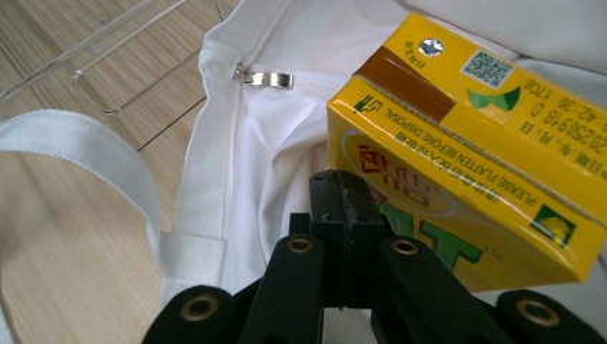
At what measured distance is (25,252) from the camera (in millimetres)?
185

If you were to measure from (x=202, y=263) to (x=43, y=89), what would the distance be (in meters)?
0.20

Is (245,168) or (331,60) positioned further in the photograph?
(331,60)

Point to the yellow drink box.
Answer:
[464, 151]

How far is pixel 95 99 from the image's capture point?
223mm

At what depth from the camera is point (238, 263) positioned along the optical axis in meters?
0.14

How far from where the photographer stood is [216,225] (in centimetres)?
17.0

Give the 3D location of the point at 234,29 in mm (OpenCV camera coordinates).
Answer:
(-37, -78, 169)

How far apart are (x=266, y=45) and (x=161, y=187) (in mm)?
108

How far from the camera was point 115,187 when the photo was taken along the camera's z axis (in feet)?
0.39

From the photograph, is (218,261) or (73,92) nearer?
(218,261)

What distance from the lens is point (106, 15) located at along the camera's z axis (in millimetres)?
257

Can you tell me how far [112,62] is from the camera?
0.23 metres

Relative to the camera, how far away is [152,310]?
0.536ft

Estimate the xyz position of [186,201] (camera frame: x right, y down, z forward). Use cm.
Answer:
(-6.2, 1.5, 16.7)

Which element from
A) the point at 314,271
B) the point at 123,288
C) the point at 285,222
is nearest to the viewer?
the point at 314,271

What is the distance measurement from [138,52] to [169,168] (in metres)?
0.11

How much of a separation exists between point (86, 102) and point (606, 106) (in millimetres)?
311
